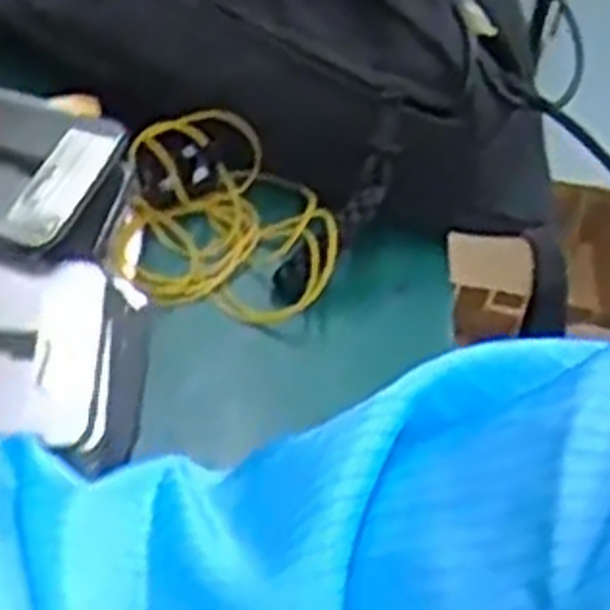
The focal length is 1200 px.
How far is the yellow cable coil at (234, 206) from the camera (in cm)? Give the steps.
Opposite edges: (110, 238), (339, 238)
Physical size ≈ 10.0 cm
Apparent size = 339 - 110 = 229 px
Depth = focal length * physical size / apparent size = 1200 * 10.0 / 229 = 52.4 cm
